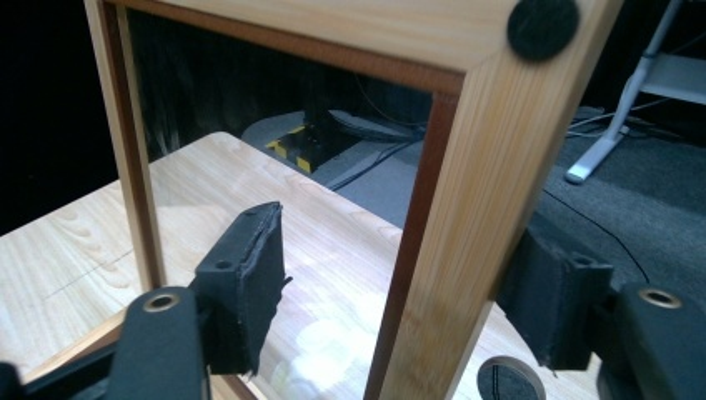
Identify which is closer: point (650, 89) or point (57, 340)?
point (57, 340)

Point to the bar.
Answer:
[465, 217]

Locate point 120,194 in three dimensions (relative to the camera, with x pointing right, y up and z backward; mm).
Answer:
(-321, 8, -499)

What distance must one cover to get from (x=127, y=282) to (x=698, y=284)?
141.5 centimetres

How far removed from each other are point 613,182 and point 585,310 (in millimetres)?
1631

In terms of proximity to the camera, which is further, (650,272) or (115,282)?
(650,272)

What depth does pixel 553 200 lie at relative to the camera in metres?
1.34

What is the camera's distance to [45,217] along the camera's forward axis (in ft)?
1.54

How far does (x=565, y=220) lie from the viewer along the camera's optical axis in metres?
1.26

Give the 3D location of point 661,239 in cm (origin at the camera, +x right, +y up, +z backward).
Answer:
(100.7, -12.8, -116.8)

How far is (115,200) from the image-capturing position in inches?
19.25

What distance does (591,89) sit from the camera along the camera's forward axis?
171.0 centimetres

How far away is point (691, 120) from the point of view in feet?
4.98

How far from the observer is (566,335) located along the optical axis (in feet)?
0.24

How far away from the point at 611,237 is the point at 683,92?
0.64m

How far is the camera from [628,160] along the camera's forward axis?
1.48 meters

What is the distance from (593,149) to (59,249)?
1.74 m

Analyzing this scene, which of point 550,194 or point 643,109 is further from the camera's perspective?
point 643,109
